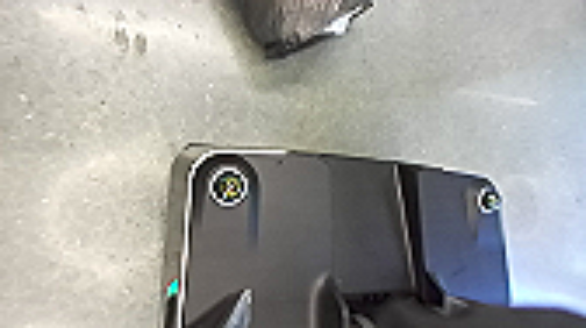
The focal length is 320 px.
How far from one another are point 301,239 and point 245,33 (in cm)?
55.4

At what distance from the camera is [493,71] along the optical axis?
1176 millimetres

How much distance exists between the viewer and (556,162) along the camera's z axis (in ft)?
4.306

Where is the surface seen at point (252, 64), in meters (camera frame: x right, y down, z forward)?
(-0.101, -0.252, 0.800)

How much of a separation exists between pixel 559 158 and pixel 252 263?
1.466 metres

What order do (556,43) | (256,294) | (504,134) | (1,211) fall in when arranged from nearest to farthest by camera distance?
(256,294) < (1,211) < (504,134) < (556,43)

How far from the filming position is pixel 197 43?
29.63 inches

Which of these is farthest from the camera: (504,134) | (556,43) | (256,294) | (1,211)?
(556,43)

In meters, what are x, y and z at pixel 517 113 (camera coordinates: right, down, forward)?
(0.872, -0.197, 1.224)

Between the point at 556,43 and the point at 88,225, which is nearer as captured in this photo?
the point at 88,225

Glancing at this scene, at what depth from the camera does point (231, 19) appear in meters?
0.785

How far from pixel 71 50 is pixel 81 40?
31 mm

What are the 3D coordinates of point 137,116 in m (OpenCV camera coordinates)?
(-0.344, -0.105, 0.701)

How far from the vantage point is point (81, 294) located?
657 mm

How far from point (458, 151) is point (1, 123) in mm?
1231

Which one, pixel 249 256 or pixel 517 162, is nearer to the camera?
pixel 249 256

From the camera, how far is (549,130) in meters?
1.301

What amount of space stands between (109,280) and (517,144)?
4.613 ft

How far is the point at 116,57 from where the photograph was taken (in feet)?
2.267

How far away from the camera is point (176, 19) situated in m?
0.738

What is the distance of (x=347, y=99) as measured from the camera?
0.909 metres

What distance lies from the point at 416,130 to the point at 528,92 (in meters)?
0.617

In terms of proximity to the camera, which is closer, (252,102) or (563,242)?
(252,102)
